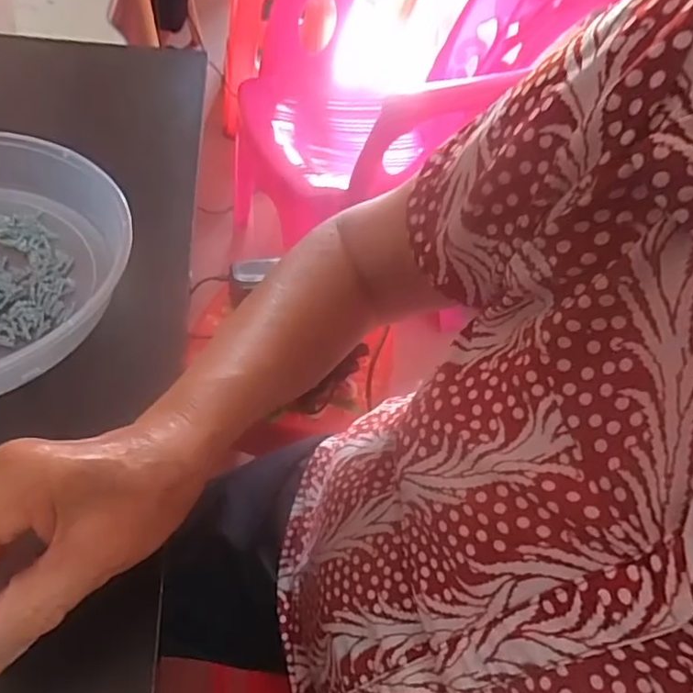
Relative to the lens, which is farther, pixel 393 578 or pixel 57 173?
pixel 57 173

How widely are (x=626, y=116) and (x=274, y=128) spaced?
103.1 cm

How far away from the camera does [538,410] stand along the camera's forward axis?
0.796 ft

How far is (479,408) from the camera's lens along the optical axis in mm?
268

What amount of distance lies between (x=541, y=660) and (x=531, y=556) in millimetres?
42

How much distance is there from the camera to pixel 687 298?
199 mm

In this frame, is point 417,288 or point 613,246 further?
point 417,288

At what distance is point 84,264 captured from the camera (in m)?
0.393

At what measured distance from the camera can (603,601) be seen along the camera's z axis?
211mm

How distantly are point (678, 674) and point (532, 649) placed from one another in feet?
0.166

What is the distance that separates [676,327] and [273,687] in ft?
1.485

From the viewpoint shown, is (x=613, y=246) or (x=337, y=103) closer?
(x=613, y=246)

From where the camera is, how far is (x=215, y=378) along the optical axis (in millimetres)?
282

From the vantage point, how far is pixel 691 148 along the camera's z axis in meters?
0.189

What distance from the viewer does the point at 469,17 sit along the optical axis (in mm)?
1272

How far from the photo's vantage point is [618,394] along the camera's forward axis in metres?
0.217

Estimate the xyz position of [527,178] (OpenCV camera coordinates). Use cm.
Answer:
(7.0, -6.5, 24.8)

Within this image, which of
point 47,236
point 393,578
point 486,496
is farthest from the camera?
point 47,236

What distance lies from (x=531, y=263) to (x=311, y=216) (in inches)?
39.99

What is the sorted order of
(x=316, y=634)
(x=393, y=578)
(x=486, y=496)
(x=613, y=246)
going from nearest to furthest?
(x=613, y=246) → (x=486, y=496) → (x=393, y=578) → (x=316, y=634)

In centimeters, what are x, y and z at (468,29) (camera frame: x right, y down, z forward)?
(23.7, -62.5, 127.2)

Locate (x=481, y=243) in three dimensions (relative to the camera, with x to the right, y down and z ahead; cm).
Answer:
(5.9, -4.4, 27.5)

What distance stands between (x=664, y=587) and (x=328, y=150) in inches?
43.75
